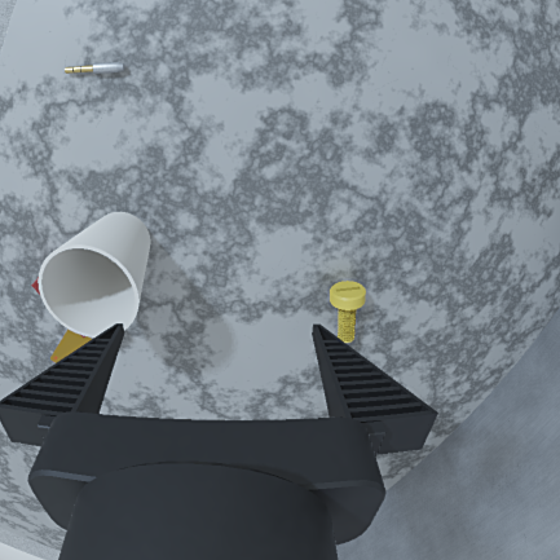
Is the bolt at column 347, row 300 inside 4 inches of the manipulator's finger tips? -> No
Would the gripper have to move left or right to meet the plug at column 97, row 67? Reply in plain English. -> To reach the plug at column 97, row 67, the hand has to go left.
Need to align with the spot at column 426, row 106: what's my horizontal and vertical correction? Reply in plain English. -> To point right at the spot at column 426, row 106, I need to shift 7.5 inches right and 4.3 inches up.
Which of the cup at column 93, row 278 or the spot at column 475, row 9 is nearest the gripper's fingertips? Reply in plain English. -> When the cup at column 93, row 278 and the spot at column 475, row 9 are compared by distance to the fingertips, the closer is the cup at column 93, row 278.
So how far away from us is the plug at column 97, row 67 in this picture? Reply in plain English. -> The distance from the camera to the plug at column 97, row 67 is 12.0 inches.
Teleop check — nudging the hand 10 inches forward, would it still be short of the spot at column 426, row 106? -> No
